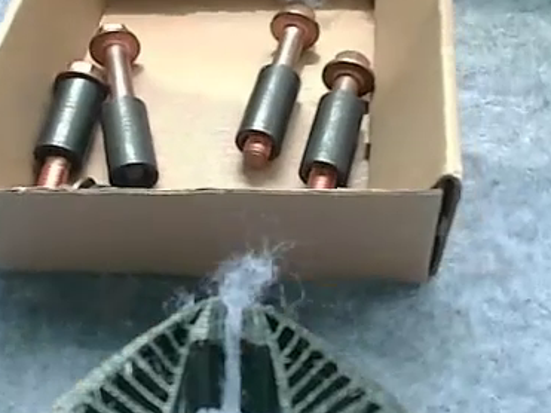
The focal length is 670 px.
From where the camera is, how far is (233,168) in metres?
0.244

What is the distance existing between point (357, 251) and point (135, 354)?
105 mm

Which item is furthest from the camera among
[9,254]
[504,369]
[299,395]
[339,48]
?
[339,48]

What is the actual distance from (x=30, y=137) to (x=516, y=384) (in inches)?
7.08

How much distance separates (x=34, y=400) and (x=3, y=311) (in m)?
0.034

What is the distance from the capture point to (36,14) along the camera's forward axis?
9.72 inches

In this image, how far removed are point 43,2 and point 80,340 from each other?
5.05 inches

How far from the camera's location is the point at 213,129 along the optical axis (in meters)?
0.256

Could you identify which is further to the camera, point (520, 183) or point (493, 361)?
point (520, 183)

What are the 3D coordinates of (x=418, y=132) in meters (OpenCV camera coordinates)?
(0.043, -0.022, 0.199)

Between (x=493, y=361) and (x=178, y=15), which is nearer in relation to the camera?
(x=493, y=361)

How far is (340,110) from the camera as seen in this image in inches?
9.31

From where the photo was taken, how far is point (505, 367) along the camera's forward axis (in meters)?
0.196

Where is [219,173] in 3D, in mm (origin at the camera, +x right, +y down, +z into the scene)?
(-21, -12, 244)

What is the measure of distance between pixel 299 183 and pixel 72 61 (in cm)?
11.0

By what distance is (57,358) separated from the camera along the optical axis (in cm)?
21.1

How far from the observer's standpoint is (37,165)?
243 mm

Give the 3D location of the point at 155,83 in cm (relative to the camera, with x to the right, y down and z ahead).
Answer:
(-4.9, -5.0, 27.4)

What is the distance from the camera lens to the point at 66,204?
193 mm

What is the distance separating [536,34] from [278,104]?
11.6cm

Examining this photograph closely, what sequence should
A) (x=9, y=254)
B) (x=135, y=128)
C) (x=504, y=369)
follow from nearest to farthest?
(x=504, y=369)
(x=9, y=254)
(x=135, y=128)

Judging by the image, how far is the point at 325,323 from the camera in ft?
0.688

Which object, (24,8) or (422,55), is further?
(24,8)
